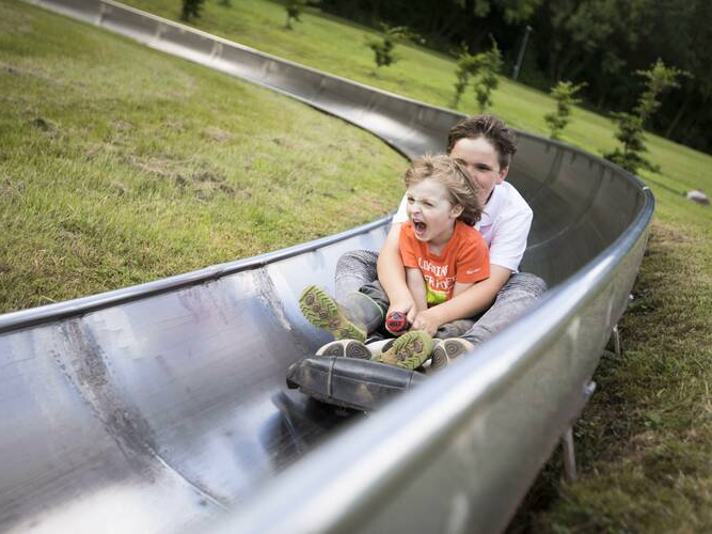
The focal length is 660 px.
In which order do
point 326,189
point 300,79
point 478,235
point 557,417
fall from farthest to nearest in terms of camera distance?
point 300,79
point 326,189
point 478,235
point 557,417

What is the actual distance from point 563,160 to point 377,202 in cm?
202

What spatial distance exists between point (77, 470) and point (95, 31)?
1437 cm

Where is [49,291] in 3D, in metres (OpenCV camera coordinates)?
(-1.70, 0.13, 3.66)

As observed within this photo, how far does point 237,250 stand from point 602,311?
329 centimetres

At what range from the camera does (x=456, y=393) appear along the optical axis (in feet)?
3.50

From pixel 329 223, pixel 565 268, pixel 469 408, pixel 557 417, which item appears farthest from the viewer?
pixel 329 223

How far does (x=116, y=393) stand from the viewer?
2514 millimetres

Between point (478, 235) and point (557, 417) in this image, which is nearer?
point (557, 417)

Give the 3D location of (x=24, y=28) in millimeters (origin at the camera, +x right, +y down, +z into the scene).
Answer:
(-5912, -4249, 11725)

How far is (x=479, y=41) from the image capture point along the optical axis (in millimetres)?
51727

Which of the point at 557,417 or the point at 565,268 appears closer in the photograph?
the point at 557,417

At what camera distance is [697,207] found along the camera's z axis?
1209cm

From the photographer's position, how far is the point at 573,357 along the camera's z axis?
1.75 metres

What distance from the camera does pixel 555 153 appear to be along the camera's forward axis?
274 inches

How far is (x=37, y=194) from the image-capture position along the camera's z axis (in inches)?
184

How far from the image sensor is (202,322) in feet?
9.84

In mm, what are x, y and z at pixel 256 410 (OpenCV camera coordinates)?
(-422, 610, 2789)

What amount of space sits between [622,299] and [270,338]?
1.64 m

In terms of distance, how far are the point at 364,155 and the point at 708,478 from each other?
8189mm

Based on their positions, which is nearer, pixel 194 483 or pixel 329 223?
pixel 194 483

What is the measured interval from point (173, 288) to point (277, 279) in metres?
0.67

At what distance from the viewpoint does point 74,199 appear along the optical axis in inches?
189
